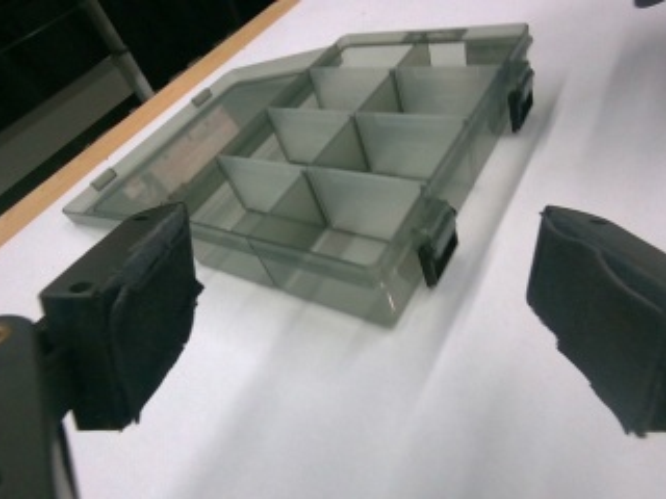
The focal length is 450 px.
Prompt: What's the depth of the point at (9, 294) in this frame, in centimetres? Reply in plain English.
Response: Relative to the camera, the point at (9, 294) sits at a depth of 29.3 cm.

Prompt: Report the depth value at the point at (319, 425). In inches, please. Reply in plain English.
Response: The depth of the point at (319, 425) is 6.9 in.

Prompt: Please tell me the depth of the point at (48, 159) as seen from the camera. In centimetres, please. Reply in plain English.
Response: The point at (48, 159) is at a depth of 159.8 cm.

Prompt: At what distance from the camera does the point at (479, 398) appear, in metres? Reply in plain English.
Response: From where the picture was taken, the point at (479, 398) is about 0.164 m away.

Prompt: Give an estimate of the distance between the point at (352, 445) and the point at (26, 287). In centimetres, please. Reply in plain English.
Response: In the real scene, the point at (352, 445) and the point at (26, 287) are separated by 24.9 cm, point to point.

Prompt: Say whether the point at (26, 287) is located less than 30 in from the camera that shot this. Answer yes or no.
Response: Yes.

